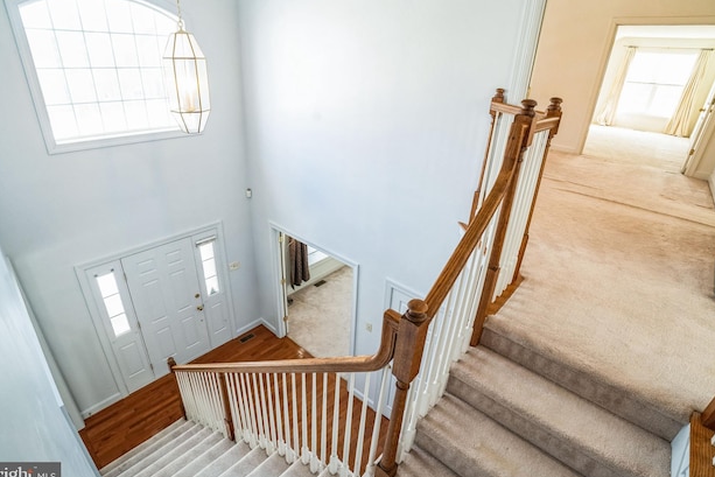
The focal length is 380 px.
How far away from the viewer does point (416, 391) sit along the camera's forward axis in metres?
1.75

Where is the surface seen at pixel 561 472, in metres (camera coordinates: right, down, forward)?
(0.92, 1.05, 1.72)

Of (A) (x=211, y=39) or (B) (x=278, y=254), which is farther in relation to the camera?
(B) (x=278, y=254)

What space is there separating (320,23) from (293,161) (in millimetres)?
1607

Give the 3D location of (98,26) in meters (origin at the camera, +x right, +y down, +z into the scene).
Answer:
(-2.70, -2.21, 3.96)

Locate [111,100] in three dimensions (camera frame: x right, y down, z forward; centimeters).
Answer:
(-277, -155, 426)

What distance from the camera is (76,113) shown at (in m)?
4.06

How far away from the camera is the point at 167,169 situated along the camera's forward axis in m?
4.78

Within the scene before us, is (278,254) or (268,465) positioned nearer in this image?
(268,465)

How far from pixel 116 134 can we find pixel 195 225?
149 cm

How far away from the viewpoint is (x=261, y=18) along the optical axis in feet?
15.0

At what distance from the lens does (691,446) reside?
1.50 metres

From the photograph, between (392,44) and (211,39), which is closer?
(392,44)

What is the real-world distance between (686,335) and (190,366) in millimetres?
3567

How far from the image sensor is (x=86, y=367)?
4.74 metres

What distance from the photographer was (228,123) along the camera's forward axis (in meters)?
5.19

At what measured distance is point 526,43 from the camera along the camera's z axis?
277 cm

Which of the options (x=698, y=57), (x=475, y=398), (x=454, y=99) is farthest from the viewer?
(x=698, y=57)

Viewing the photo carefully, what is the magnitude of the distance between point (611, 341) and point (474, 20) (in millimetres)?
2454

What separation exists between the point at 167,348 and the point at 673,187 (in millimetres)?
7133

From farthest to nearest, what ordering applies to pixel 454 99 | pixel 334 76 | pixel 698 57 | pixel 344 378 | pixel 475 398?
pixel 698 57
pixel 344 378
pixel 334 76
pixel 454 99
pixel 475 398

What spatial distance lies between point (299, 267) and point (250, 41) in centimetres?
396

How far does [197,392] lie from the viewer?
12.3ft
